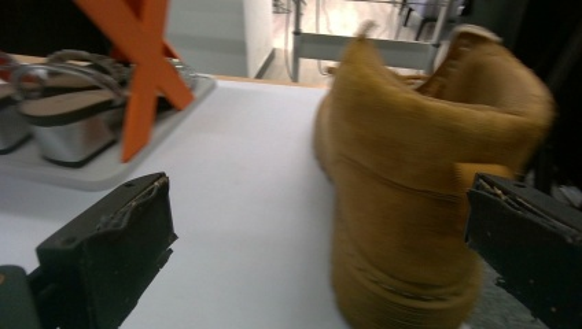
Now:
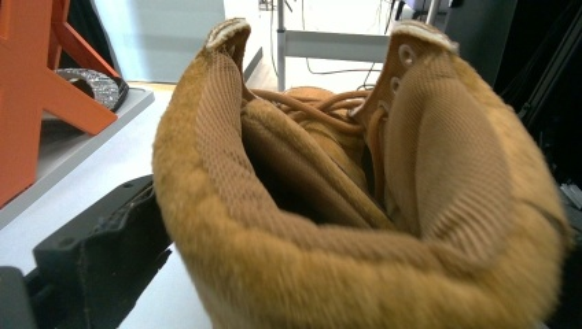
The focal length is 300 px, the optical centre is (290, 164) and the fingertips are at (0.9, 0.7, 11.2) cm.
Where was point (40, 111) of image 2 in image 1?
[156, 88]
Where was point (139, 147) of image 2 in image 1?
[216, 121]
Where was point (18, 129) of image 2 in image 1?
[145, 101]
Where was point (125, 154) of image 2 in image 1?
[206, 126]
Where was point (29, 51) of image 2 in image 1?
[156, 42]
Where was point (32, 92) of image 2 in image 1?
[154, 73]
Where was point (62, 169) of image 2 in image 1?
[161, 135]
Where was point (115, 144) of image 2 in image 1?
[197, 118]
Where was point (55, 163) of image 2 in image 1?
[157, 131]
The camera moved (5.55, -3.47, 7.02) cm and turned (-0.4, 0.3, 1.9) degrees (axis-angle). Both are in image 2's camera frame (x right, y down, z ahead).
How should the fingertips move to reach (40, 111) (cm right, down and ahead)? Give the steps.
Same point in image 1: (156, 88)
Lens distortion: small
With the camera's turn undone = (156, 88) rotated by (0.4, -0.3, -1.9) degrees = (151, 90)
Parallax in x = 151 - 40 = 111 px
Pixels from centre = 151 - 290 = -139 px
Depth = (focal length * move right - pixels from centre * move ahead) / parallax = (300 * 5.55 - (-139) * 7.02) / 111 = (1665 - (-975.78)) / 111 = 2640.78 / 111 = 23.8 cm
Right of the camera ~ -20.1 cm
Down from the camera ~ -4.2 cm
From the fingertips = (right, down, depth) - fingertips = (-20.1, -4.2, 23.8) - (0.9, 0.7, 11.2) = (-21.0, -4.9, 12.6) cm
Between the fingers? no
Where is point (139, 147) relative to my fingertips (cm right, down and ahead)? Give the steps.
Same point in image 1: (216, 121)
Lens distortion: small
With the camera's turn undone = (216, 121) rotated by (0.4, -0.3, -1.9) degrees = (213, 121)
Parallax in x = 213 - 139 = 74 px
Pixels from centre = 213 - 290 = -77 px
Depth = (focal length * move right - pixels from centre * move ahead) / parallax = (300 * 5.55 - (-77) * 7.02) / 74 = (1665 - (-540.54)) / 74 = 2205.54 / 74 = 29.8 cm
Right of the camera ~ -15.2 cm
Down from the camera ~ -1.7 cm
From the fingertips = (right, down, depth) - fingertips = (-15.2, -1.7, 29.8) - (0.9, 0.7, 11.2) = (-16.1, -2.4, 18.6) cm
Between the fingers? no
